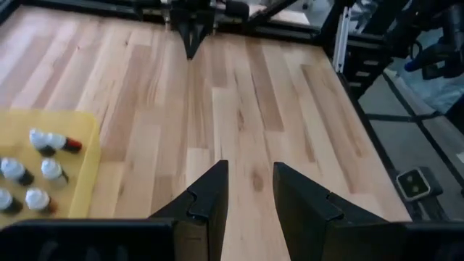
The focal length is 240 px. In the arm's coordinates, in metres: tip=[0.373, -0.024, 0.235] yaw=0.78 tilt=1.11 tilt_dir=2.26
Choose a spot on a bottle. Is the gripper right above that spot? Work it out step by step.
Bottle: at (15, 171)
Spot straight below the gripper: below the picture
Error right in the picture ~ -0.234 m
Error up in the picture ~ 0.089 m
Picture right, in the arm's axes = (cos(yaw), sin(yaw)) = (cos(0.78), sin(0.78)) = (0.711, 0.703)
Picture up, in the arm's axes = (-sin(yaw), cos(yaw)) = (-0.703, 0.711)
Move = error right * picture right + error up * picture up = -0.234 * (0.711, 0.703) + 0.089 * (-0.703, 0.711) = (-0.229, -0.101) m
New position = tip + move = (0.373, -0.024) + (-0.229, -0.101) = (0.144, -0.125) m
Distance to move = sqrt((-0.229)**2 + (-0.101)**2) = 0.250 m
Lined up (within 0.02 m)? 0.250 >= 0.02, so no
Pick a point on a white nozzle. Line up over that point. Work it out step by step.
White nozzle: at (38, 198)
Spot straight below the gripper: below the picture
Error right in the picture ~ -0.195 m
Error up in the picture ~ 0.060 m
Picture right, in the arm's axes = (cos(yaw), sin(yaw)) = (cos(0.78), sin(0.78)) = (0.711, 0.703)
Picture up, in the arm's axes = (-sin(yaw), cos(yaw)) = (-0.703, 0.711)
Move = error right * picture right + error up * picture up = -0.195 * (0.711, 0.703) + 0.060 * (-0.703, 0.711) = (-0.181, -0.094) m
New position = tip + move = (0.373, -0.024) + (-0.181, -0.094) = (0.192, -0.118) m
Distance to move = sqrt((-0.181)**2 + (-0.094)**2) = 0.204 m
Lined up before moving (within 0.02 m)? 0.204 >= 0.02, so no
